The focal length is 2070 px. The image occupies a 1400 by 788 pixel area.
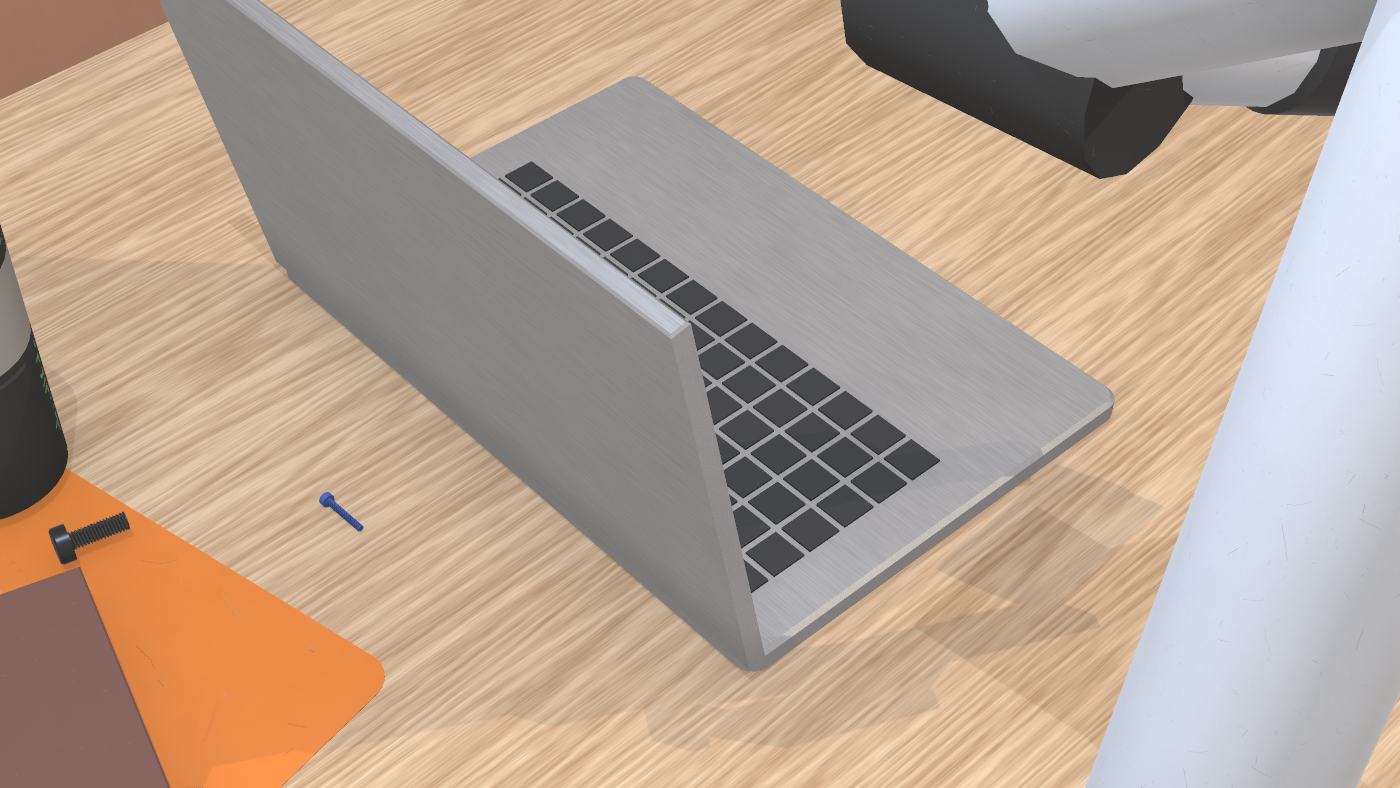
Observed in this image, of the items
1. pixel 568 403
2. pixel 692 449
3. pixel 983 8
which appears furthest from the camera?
pixel 568 403

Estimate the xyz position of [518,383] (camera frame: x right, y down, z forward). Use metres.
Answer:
(-0.067, -0.004, 0.760)

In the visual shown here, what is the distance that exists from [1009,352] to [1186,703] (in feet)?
1.555

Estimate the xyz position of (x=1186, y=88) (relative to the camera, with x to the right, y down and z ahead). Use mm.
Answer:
(123, -77, 524)

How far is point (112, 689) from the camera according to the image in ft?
2.422

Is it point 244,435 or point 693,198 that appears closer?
point 244,435

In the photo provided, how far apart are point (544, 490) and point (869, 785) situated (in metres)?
0.181

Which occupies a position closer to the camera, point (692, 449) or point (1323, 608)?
point (1323, 608)

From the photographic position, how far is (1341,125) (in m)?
0.364

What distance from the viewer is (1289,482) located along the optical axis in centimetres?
38.2

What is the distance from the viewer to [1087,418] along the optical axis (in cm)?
85.2

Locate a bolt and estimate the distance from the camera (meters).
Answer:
[84, 536], 0.807 meters

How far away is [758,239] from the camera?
0.933m

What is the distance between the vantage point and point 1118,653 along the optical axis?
77.8cm

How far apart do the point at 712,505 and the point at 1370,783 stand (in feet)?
0.859

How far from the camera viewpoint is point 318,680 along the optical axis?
768 millimetres

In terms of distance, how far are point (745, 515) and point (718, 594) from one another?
0.082 m

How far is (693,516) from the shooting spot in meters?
0.700
